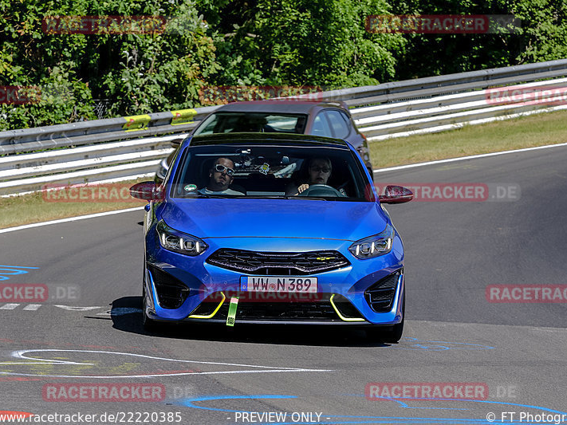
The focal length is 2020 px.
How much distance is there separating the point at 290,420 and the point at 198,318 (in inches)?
146

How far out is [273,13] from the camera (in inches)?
1993

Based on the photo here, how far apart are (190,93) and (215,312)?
31223mm

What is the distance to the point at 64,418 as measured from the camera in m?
10.7

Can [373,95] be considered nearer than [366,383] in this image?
No

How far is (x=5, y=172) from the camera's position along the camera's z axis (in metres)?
30.6

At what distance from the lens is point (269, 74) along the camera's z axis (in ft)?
169

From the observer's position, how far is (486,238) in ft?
81.2

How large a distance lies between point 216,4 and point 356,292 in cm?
3661

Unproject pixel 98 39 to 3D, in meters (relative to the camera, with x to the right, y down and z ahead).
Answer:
(-3.99, -3.73, 43.52)

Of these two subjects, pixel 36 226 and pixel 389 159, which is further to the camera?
pixel 389 159

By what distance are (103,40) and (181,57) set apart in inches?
123

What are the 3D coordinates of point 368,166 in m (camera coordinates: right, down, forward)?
(1.13, -0.62, 27.00)

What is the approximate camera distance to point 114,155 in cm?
3356

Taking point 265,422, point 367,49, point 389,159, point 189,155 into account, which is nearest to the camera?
point 265,422

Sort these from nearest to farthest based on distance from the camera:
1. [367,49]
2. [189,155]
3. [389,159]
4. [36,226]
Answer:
1. [189,155]
2. [36,226]
3. [389,159]
4. [367,49]

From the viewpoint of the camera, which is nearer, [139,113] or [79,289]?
[79,289]

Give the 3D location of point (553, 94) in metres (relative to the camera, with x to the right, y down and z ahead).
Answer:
(6.33, -2.76, 47.27)

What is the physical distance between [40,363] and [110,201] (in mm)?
17621

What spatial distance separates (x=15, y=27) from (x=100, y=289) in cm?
2305

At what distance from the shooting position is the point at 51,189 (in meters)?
31.6

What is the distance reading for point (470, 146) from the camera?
4007 cm

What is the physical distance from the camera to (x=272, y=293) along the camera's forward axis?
14.3 meters
